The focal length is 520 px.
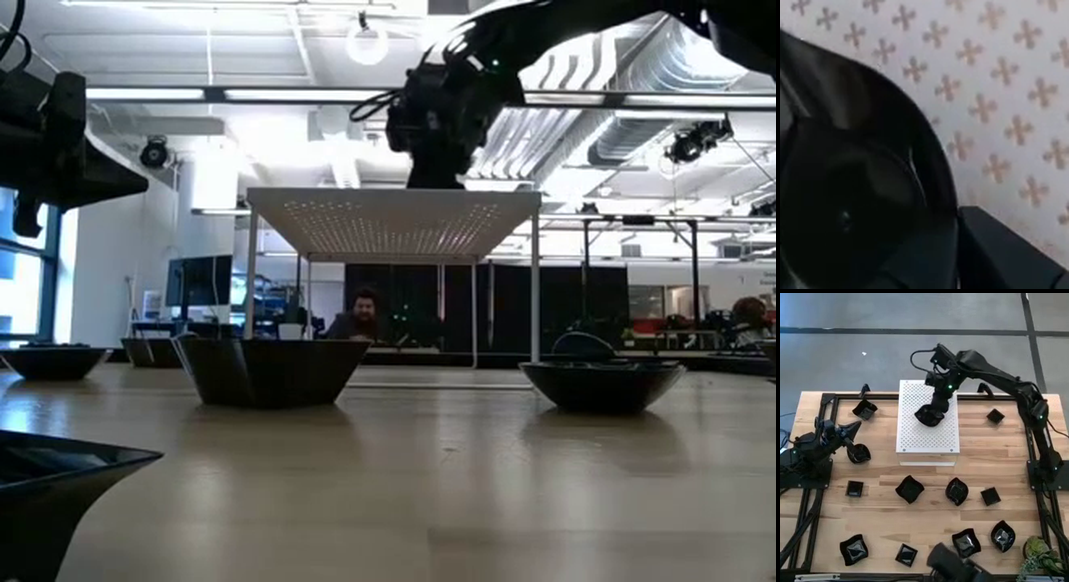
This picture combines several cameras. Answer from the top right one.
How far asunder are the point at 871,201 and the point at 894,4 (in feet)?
0.21

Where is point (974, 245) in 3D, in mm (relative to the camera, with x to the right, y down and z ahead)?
(8, 17, 86)

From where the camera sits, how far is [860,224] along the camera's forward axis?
124mm

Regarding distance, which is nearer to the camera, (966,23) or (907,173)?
(907,173)

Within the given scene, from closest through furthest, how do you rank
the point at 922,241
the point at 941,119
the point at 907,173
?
the point at 922,241
the point at 907,173
the point at 941,119

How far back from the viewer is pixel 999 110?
0.14 meters

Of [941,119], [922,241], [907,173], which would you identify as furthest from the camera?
[941,119]

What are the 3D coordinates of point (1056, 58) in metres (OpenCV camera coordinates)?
(0.035, -0.023, 0.137)

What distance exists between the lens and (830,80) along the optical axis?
132 mm

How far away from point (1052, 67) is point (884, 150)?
50 millimetres

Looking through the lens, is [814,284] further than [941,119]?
No

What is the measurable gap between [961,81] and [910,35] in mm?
22

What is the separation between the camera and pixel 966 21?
14.8cm

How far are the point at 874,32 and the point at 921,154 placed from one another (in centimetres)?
5.0

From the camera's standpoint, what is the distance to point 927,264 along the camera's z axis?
7.7 cm

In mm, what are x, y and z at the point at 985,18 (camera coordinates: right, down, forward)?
(17, -36, 146)

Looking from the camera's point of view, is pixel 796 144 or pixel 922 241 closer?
pixel 922 241

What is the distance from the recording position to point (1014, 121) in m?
0.14

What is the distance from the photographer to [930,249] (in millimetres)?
82

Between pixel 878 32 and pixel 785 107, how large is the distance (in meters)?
0.04

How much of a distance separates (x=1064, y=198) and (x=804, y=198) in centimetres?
6.4

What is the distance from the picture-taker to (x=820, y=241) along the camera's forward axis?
12.5 centimetres

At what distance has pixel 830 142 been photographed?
128mm
